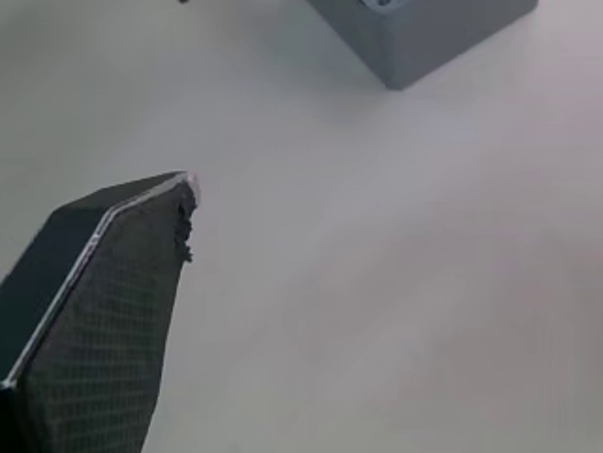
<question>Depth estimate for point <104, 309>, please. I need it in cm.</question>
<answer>7.7 cm</answer>
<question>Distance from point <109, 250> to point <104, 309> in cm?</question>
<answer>0.6 cm</answer>
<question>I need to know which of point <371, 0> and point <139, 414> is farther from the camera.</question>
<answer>Point <371, 0></answer>
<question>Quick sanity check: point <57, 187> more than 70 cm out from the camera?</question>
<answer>No</answer>
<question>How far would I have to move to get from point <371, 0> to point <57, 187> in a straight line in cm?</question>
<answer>13.5 cm</answer>
